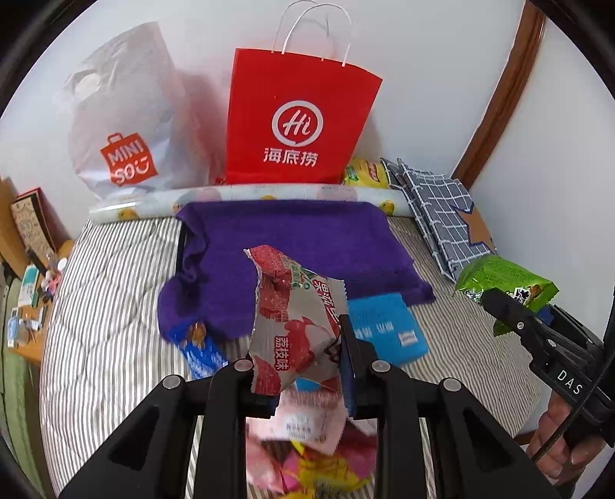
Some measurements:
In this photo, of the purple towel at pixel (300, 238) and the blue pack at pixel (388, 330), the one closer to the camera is the blue pack.
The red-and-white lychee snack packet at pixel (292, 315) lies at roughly 0.100m from the camera.
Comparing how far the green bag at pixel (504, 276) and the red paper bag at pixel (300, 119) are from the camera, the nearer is the green bag.
